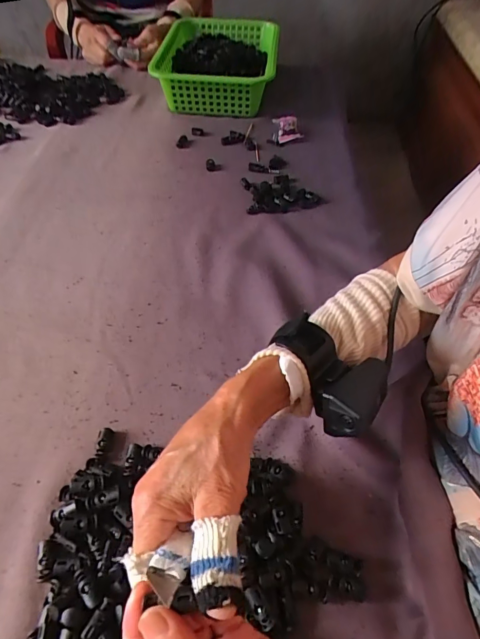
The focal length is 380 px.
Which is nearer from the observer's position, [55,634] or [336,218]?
[55,634]

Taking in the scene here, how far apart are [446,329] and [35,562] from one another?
1.224 ft

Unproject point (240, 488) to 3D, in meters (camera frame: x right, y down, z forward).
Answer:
(0.000, 0.095, 0.213)

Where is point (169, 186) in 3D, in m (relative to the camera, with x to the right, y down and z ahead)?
(-0.109, -0.205, 0.581)

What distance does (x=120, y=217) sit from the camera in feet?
1.76

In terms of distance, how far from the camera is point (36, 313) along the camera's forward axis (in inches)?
17.01

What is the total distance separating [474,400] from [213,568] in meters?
0.20

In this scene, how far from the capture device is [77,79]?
29.70 inches

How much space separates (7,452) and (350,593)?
0.31 meters

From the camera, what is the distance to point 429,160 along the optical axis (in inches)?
59.01

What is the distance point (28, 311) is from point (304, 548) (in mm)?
374

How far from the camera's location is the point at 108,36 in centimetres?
79.2

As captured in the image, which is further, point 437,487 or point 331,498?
point 331,498

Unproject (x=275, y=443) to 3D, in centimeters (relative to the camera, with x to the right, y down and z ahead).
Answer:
(3.3, 11.4, 34.9)

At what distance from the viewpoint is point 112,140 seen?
2.105ft

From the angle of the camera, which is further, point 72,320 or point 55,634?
point 72,320

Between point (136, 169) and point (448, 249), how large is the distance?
19.67 inches

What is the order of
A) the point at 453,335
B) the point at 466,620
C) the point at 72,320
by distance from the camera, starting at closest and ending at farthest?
the point at 466,620
the point at 453,335
the point at 72,320

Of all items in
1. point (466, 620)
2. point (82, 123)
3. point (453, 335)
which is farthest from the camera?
point (82, 123)

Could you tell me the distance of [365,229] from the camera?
21.10 inches

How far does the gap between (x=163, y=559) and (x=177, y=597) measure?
19 mm

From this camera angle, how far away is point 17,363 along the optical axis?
39.4 centimetres

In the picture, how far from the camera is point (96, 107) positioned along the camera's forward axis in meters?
0.72
